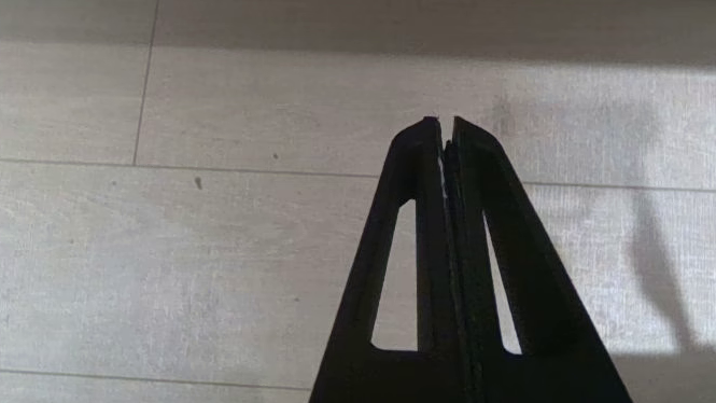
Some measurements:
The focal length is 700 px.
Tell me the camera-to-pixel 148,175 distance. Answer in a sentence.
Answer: From the lens, pixel 148,175 is about 26.9 in away.
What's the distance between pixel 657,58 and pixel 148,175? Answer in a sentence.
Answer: The straight-line distance between pixel 657,58 and pixel 148,175 is 20.0 in.
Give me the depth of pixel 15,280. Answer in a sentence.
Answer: In camera coordinates, pixel 15,280 has a depth of 26.5 in.
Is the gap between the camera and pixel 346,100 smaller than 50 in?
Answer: Yes.
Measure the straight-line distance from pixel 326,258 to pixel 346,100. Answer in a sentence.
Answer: distance from pixel 326,258 to pixel 346,100 is roughly 6.1 in
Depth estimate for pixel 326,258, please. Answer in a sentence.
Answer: In this image, the depth of pixel 326,258 is roughly 25.8 in.
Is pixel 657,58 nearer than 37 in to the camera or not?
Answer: Yes.
